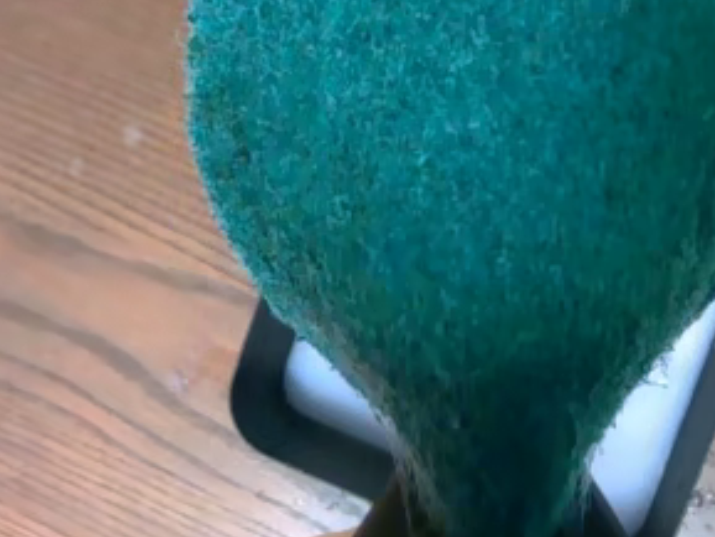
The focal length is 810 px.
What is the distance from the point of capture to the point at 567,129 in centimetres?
6.5

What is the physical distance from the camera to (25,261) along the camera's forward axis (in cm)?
43.0

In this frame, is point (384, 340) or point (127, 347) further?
point (127, 347)

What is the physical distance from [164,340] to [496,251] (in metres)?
0.356

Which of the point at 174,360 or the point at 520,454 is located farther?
the point at 174,360

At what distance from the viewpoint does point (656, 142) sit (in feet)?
0.211

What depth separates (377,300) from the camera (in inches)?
2.82

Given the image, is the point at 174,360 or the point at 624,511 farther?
the point at 174,360

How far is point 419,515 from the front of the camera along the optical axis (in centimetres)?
7.6

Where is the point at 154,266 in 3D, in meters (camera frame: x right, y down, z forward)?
(-0.094, -0.002, 0.407)

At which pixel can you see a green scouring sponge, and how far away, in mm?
(510, 176), 67 mm

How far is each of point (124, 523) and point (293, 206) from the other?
1.265 ft

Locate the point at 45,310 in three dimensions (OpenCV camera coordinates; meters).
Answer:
(-0.150, 0.019, 0.428)

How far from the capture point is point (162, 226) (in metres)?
0.404

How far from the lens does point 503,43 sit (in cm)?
6.5

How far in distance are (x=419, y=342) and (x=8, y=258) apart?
0.403 meters

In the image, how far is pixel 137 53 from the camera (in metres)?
0.402
